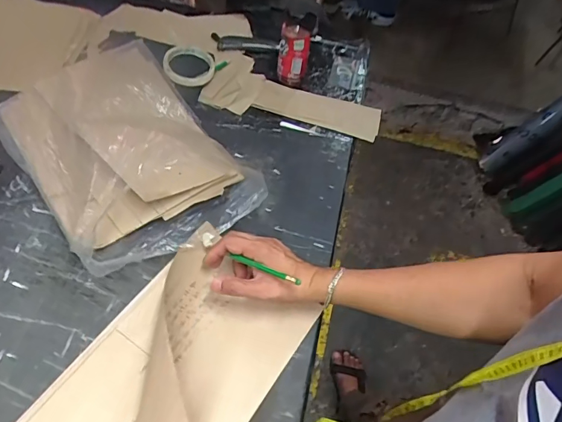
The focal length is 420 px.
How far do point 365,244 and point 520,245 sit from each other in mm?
706

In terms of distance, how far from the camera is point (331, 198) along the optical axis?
67.5 cm

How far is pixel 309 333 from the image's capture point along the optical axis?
54.3cm

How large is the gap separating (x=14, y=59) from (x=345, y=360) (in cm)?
123.0

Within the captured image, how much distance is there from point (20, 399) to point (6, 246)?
213 millimetres

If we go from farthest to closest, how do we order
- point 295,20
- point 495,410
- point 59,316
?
point 295,20 > point 59,316 > point 495,410

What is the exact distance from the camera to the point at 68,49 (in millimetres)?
894

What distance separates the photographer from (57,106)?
27.80 inches

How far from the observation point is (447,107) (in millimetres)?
2053

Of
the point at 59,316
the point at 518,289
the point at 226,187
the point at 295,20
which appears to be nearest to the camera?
the point at 518,289

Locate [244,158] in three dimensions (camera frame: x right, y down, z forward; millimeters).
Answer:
(-61, -88, 705)

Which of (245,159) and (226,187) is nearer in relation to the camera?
(226,187)

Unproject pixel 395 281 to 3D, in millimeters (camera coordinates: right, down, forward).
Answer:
(129, 79, 475)

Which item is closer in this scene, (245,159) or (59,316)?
(59,316)

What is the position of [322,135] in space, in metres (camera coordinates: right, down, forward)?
(0.075, -0.136, 0.765)

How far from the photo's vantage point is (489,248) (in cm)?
182.7

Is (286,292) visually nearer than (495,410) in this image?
No

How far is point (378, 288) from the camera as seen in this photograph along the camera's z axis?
48.4 cm

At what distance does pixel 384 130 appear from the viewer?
7.490 ft

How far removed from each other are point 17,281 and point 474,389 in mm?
557

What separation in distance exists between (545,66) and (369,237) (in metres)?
1.25

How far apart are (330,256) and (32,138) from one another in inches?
20.06

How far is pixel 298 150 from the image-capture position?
0.73m
